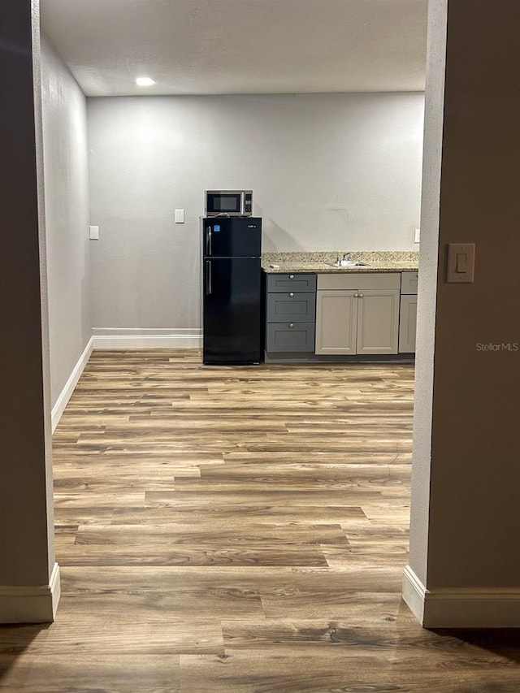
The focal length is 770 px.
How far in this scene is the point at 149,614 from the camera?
8.10ft

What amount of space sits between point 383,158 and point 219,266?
77.9 inches

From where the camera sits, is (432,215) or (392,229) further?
(392,229)

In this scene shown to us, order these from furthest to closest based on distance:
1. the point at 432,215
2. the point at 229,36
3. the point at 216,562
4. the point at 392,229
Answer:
1. the point at 392,229
2. the point at 229,36
3. the point at 216,562
4. the point at 432,215

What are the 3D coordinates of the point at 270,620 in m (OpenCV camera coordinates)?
(0.03, 0.87, 2.45)

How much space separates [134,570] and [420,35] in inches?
147

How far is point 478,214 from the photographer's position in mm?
2258

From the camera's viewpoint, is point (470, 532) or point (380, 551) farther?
point (380, 551)

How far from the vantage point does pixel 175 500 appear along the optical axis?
11.5 ft

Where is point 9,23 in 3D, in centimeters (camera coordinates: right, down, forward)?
(-70, -90, 215)

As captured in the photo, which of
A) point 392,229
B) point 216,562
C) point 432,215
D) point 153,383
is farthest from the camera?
point 392,229

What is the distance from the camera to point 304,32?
4.73m

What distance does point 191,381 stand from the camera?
611 centimetres

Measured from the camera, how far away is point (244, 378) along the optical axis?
6.25 meters

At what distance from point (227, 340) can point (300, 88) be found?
234 cm

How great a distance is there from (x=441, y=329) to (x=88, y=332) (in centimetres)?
522

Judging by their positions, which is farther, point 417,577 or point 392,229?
point 392,229

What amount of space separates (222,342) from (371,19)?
312 cm

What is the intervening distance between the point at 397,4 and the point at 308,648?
337 cm

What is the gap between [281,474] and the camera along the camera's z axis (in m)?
3.85

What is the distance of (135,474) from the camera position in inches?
152

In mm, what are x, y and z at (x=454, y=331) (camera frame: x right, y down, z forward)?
(583, -46, 2307)

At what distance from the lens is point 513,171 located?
7.37 feet
